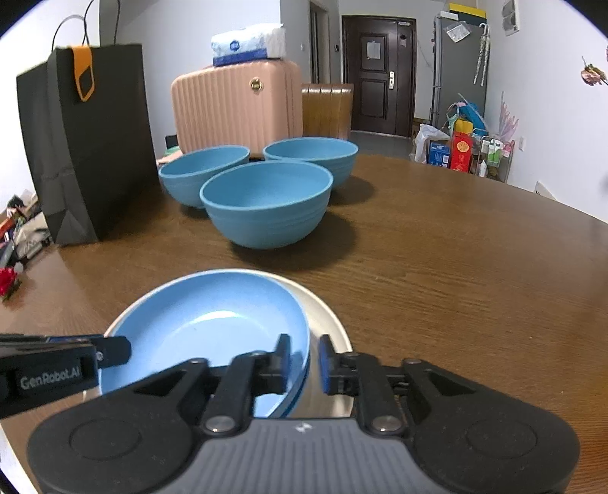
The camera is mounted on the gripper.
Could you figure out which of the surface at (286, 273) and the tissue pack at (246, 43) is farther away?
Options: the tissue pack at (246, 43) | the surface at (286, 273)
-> the tissue pack at (246, 43)
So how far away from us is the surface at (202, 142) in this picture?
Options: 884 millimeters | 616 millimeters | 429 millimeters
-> 616 millimeters
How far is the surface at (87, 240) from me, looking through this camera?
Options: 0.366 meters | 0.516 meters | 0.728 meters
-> 0.366 meters
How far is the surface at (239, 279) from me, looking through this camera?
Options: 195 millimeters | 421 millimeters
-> 195 millimeters
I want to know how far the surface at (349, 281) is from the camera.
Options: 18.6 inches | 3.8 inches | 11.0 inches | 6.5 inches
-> 11.0 inches
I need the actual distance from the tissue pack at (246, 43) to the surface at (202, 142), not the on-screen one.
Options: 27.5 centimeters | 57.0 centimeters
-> 27.5 centimeters
